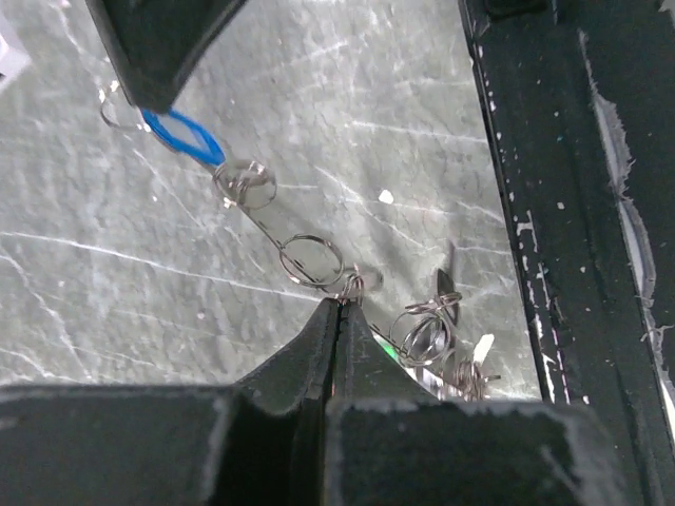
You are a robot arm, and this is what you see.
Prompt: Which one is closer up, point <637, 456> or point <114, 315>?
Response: Comparing point <637, 456> and point <114, 315>, the smaller distance from the camera belongs to point <637, 456>.

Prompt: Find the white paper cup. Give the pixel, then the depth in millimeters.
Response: I can't spot any white paper cup.

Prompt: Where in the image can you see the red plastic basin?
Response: I'd need a view that shows the red plastic basin, and this one doesn't.

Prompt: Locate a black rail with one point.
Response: <548, 211>

